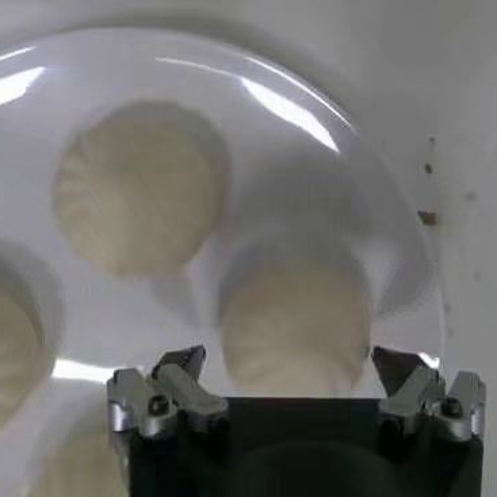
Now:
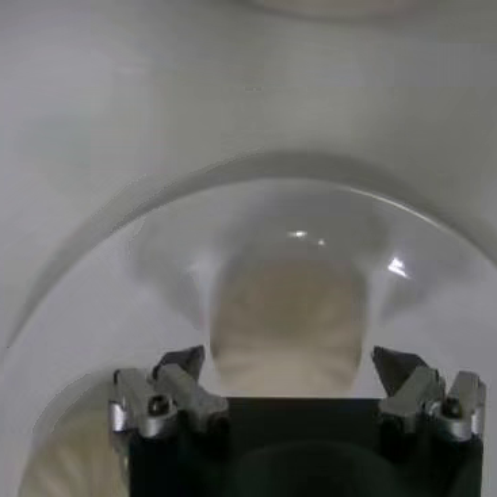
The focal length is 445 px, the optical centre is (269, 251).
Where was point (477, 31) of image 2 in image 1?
out of view
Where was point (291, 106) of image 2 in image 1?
out of view
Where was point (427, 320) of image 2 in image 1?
[289, 181]
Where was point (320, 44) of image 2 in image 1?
out of view
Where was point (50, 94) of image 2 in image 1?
out of view
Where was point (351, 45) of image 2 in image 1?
out of view
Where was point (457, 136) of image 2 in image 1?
out of view
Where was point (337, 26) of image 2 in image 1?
out of view
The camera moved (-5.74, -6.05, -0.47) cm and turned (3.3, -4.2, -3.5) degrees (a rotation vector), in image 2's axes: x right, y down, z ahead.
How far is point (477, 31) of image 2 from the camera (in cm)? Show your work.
Match in image 1: out of view, so can't triangulate
Estimated depth: about 26.4 cm
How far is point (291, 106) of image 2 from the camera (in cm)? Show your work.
Match in image 1: out of view, so can't triangulate
Estimated depth: about 25.6 cm
